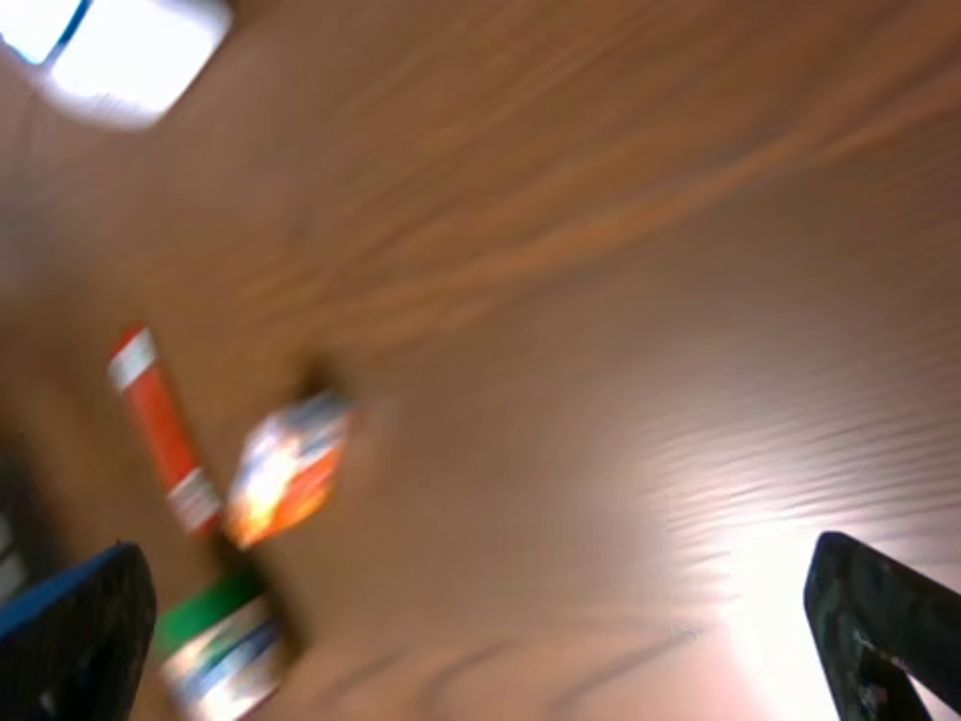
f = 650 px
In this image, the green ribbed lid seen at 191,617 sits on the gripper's left.
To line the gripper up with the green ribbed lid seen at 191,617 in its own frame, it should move 18.3 centimeters to the left and 25.8 centimeters down.
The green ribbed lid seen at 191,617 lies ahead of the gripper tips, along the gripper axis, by 24.0 centimeters.
